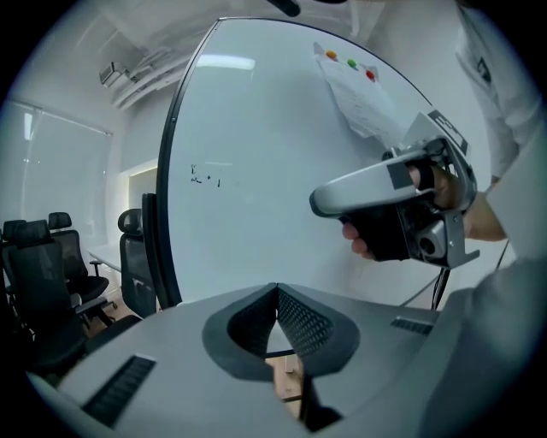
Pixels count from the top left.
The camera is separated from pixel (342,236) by 18.8 cm.
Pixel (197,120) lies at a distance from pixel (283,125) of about 12.5 cm.
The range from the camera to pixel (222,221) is 16.0 cm.
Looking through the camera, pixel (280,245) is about 17.4 cm away.
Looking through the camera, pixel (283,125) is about 16.1 cm away.
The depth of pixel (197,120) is 14.3 cm.
